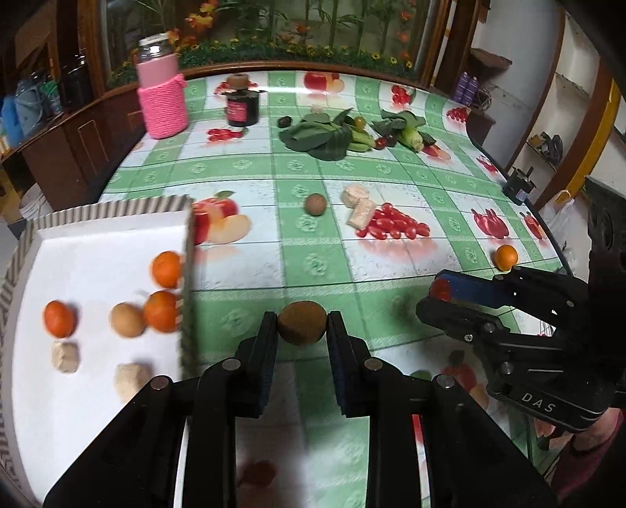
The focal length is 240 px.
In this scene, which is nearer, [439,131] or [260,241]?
[260,241]

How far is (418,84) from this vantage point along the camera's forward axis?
3.318 feet

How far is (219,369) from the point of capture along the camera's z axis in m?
0.074

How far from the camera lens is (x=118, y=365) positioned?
11.0 centimetres

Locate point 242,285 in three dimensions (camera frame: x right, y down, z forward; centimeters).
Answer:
(-4.7, 2.3, 19.0)

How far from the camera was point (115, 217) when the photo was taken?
0.595 ft

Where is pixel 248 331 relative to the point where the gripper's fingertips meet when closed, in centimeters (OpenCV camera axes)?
(-3.9, 2.1, 3.7)

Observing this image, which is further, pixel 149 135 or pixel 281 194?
pixel 149 135

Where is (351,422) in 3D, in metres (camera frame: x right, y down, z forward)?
(0.033, 0.112, 0.132)

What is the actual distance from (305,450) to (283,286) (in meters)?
0.127

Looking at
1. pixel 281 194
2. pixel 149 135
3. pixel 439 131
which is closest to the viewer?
pixel 281 194

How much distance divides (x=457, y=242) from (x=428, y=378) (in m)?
0.169

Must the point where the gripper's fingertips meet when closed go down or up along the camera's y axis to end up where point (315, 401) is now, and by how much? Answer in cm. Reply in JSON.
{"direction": "down", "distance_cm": 6.3}

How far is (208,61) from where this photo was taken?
79.4 centimetres

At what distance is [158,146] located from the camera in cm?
31.0

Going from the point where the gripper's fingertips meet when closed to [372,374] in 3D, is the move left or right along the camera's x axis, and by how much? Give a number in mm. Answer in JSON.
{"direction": "right", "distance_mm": 24}

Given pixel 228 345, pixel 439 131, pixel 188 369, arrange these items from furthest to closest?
pixel 439 131 > pixel 228 345 > pixel 188 369

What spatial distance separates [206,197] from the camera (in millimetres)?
245

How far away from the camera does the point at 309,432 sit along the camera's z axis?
12.7cm

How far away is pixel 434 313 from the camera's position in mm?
123

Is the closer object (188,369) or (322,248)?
(188,369)

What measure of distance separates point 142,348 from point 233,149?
27.4 centimetres

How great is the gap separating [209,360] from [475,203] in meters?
0.408

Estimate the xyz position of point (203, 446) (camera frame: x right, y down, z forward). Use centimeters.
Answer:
(-2.4, 4.7, 4.2)

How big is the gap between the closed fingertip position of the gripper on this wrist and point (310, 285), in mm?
67

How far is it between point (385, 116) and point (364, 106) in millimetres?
99

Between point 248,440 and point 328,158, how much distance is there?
321mm
